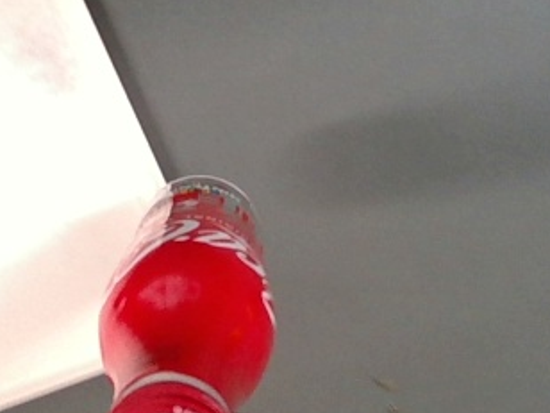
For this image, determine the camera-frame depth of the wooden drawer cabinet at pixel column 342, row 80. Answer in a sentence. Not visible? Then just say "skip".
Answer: skip
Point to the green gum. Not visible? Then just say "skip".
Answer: skip
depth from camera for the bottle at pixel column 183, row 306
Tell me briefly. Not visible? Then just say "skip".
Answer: Maybe 17.1 centimetres.
